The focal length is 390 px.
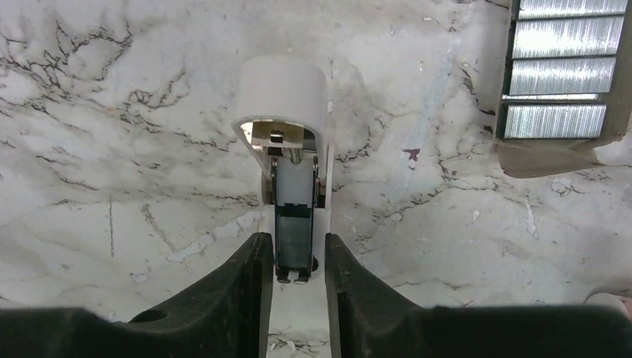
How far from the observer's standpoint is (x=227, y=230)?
174 millimetres

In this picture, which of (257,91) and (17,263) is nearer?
(257,91)

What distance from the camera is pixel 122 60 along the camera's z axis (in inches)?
6.02

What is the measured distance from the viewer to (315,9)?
0.142 metres

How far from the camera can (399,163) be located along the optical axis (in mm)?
158

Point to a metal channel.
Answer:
[295, 235]

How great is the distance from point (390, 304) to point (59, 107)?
6.24 inches

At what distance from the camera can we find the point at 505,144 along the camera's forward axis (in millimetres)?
144

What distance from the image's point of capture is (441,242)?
16.8 centimetres

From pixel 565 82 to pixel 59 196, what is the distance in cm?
21.4

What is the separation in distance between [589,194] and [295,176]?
0.396 feet

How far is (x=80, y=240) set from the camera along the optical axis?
0.594ft

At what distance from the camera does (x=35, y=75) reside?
6.18 inches

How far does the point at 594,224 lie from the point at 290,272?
0.128 metres

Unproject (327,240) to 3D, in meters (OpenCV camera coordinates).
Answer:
(0.004, 0.022, 0.135)

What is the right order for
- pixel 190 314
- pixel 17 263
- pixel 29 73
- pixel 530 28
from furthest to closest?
pixel 17 263, pixel 29 73, pixel 530 28, pixel 190 314

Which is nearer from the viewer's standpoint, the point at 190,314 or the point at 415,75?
the point at 190,314

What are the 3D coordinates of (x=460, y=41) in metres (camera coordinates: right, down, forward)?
(0.053, -0.050, 0.142)
